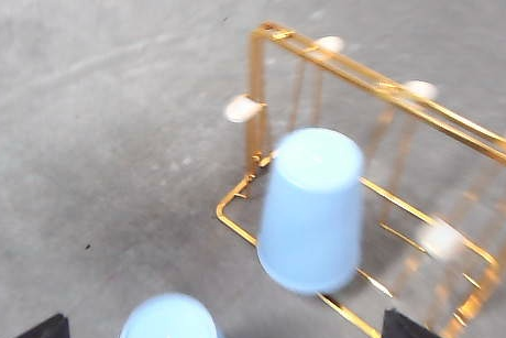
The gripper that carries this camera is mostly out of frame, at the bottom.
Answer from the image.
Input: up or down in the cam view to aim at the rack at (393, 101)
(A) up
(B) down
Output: A
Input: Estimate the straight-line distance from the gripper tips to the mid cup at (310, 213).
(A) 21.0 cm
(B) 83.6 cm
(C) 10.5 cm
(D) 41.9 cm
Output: A
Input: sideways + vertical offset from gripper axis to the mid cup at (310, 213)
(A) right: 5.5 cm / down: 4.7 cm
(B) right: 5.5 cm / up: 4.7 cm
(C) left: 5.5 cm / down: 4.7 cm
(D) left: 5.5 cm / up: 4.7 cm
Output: A
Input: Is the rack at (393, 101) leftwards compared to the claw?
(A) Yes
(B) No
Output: B
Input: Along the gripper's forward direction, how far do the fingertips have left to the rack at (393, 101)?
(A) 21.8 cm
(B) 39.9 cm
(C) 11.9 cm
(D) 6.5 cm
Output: A
